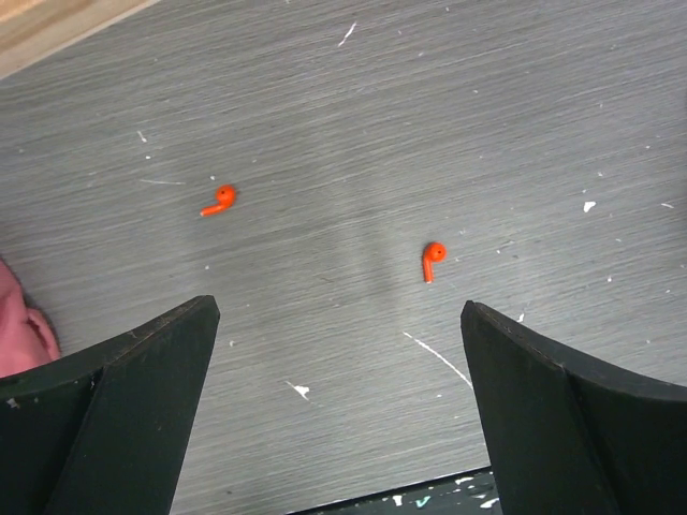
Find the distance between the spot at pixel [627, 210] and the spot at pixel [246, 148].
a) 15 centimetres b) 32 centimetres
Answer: b
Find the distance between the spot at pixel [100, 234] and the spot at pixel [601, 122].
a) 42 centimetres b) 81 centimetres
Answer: a
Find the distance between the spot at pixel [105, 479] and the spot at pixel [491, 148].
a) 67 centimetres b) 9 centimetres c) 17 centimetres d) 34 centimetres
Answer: d
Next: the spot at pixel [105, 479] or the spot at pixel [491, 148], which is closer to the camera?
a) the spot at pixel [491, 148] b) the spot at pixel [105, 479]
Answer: b
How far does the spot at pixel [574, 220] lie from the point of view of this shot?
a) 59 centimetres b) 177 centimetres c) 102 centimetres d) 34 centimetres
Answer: d
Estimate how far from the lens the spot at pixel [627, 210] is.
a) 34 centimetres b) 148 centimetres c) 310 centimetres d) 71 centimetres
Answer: a
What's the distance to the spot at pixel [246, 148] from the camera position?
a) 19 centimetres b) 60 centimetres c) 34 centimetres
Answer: c
